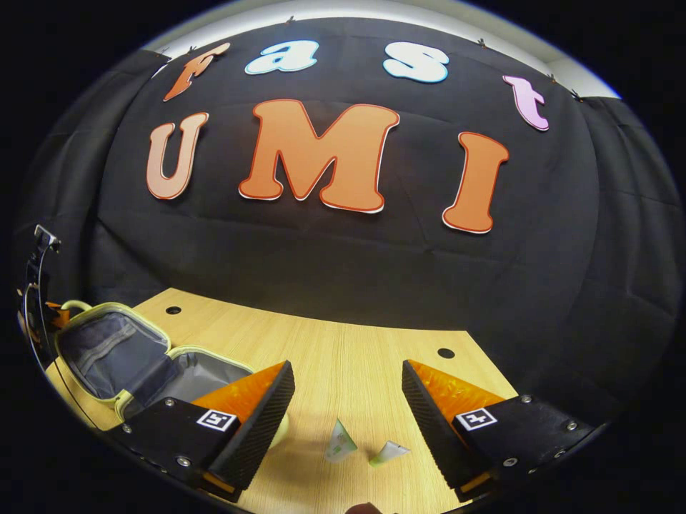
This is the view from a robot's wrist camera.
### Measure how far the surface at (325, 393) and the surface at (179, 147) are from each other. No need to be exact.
0.85 metres

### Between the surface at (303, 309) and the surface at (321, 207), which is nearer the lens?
The surface at (321, 207)

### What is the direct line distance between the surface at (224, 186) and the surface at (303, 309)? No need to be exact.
0.46 metres

